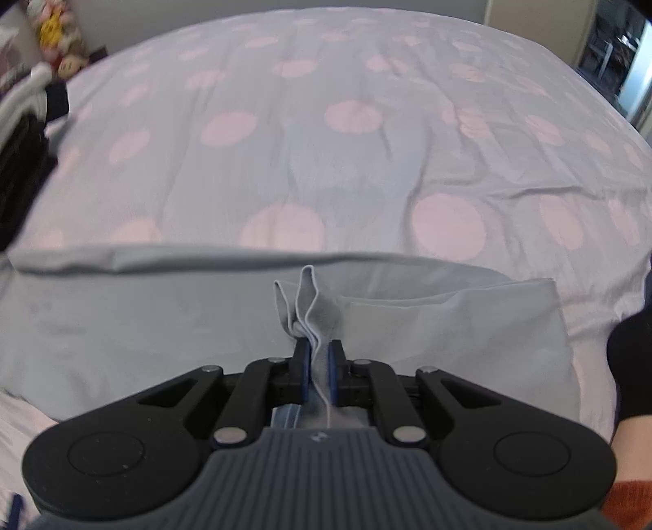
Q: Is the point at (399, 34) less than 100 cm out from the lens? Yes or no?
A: yes
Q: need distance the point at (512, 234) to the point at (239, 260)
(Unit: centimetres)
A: 24.6 cm
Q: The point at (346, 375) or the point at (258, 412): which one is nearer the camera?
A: the point at (258, 412)
